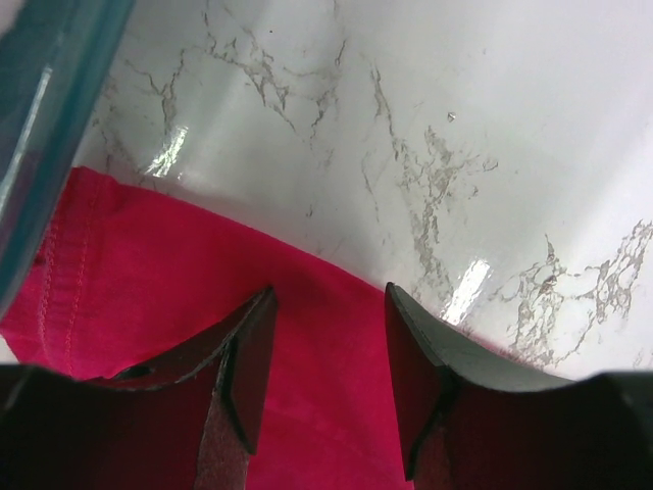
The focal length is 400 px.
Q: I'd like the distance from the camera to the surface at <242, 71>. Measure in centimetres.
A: 12.8 cm
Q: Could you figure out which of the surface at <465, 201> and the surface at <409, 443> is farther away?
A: the surface at <465, 201>
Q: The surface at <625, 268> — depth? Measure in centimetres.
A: 18.3 cm
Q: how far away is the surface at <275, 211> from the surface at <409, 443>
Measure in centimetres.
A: 8.6 cm
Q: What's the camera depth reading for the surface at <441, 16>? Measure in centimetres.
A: 13.3 cm
